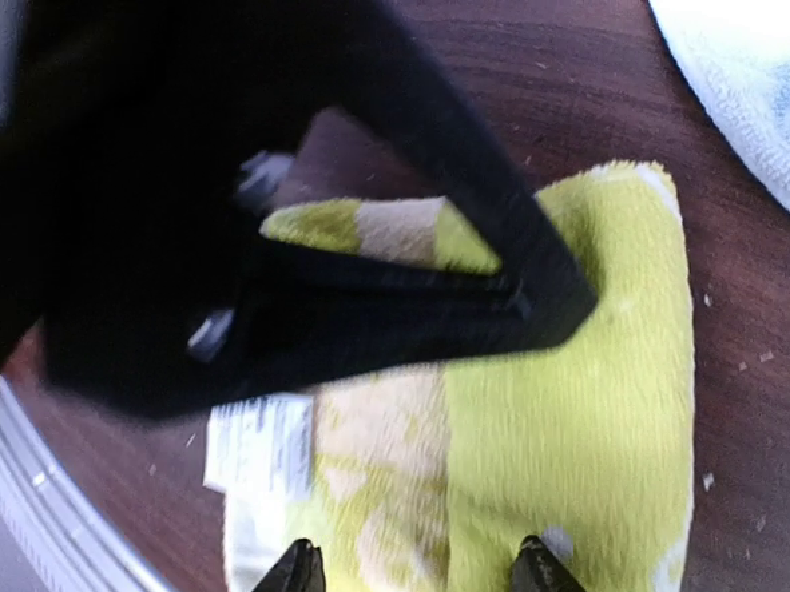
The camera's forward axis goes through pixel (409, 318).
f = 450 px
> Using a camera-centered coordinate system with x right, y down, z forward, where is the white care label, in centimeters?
(-4.1, 3.3, 11.7)
